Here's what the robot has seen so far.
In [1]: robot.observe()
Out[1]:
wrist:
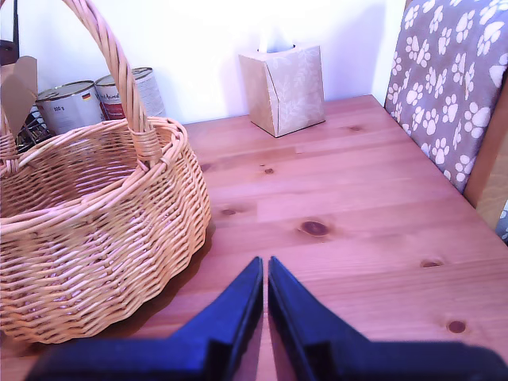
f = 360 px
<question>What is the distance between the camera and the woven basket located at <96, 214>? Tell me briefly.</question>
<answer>Maybe 240 millimeters.</answer>
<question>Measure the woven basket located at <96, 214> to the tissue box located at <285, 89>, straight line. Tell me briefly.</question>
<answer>It comes to 394 millimeters.</answer>
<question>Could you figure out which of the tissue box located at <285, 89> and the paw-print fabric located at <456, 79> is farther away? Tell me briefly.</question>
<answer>The tissue box sits farther back.</answer>
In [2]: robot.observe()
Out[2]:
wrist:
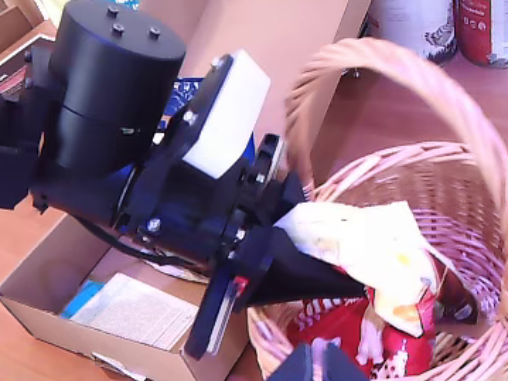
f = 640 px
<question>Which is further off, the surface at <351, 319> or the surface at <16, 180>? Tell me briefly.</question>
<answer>The surface at <351, 319> is more distant.</answer>
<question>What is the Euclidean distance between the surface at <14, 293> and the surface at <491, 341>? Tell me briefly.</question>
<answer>My estimate is 404 millimeters.</answer>
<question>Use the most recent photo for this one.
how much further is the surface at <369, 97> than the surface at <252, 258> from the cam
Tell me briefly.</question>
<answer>By about 381 millimeters.</answer>
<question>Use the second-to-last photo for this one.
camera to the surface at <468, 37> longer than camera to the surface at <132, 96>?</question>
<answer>Yep</answer>
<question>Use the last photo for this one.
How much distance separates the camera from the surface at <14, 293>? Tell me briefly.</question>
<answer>Roughly 564 millimeters from the viewpoint.</answer>
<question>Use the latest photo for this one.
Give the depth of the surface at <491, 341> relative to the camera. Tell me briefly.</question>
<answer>Maybe 333 millimeters.</answer>
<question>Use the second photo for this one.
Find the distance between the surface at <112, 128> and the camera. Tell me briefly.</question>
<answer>About 315 millimeters.</answer>
